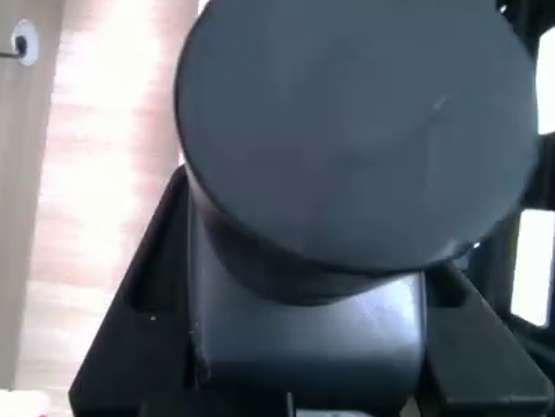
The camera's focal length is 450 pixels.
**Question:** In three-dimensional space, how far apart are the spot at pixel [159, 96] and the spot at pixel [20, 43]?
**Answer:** 0.183 meters

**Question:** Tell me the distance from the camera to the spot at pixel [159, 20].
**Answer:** 0.614 meters

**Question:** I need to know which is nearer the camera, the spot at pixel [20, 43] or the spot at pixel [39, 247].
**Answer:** The spot at pixel [20, 43]

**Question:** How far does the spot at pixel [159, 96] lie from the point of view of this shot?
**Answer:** 0.610 meters

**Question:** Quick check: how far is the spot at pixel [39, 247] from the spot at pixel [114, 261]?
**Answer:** 0.109 meters

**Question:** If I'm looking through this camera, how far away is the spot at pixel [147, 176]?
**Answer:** 0.608 meters

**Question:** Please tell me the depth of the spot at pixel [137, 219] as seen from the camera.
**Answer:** 0.607 meters

